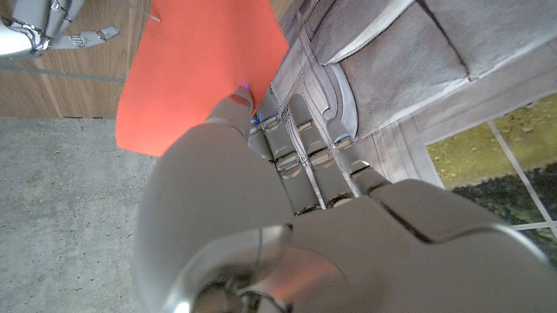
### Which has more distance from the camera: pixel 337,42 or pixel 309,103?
Pixel 309,103.

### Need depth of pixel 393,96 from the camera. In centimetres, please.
37.0 cm.

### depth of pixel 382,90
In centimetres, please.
38.6 cm.

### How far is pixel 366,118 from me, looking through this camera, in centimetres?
41.6 cm.

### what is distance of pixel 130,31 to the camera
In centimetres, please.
46.1 cm.

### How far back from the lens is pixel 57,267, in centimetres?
54.8 cm.

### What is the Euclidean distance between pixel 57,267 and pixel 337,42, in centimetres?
92.2 cm.

